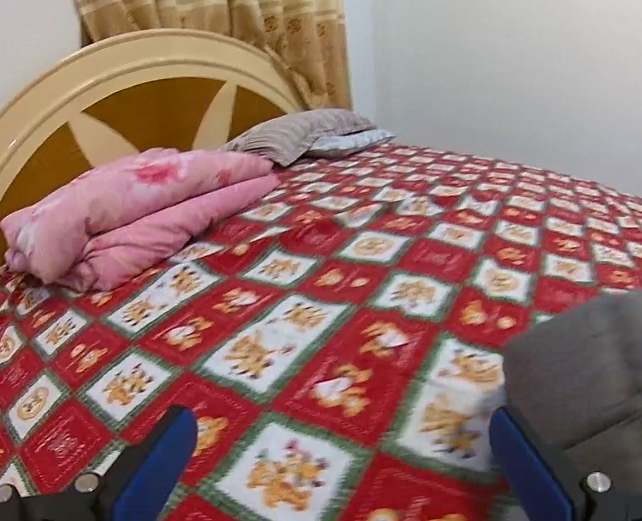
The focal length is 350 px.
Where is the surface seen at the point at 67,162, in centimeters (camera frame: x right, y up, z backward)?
(-72.3, 30.6, -78.5)

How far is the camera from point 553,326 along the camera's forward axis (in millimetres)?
174

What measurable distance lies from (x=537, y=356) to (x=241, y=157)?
70.5 centimetres

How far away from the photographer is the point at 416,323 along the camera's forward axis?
0.354 metres

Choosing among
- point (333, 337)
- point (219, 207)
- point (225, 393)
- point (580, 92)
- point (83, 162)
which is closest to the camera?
point (225, 393)

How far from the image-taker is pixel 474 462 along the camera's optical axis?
0.670 ft

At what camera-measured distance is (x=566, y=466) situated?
0.060 m

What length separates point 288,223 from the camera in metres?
0.630

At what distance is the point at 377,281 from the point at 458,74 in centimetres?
200.2

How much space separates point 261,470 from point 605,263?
58.5 centimetres

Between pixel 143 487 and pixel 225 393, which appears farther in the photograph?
pixel 225 393

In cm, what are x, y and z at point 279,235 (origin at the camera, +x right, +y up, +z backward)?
(-6.6, 3.9, -55.4)

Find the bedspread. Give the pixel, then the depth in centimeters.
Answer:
(328, 318), 37.0 centimeters

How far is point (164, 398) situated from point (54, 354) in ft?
0.683

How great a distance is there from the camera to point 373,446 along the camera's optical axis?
226mm

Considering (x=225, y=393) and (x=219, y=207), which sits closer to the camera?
(x=225, y=393)

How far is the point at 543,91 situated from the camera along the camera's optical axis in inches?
62.19

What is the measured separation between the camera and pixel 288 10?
1.344 meters
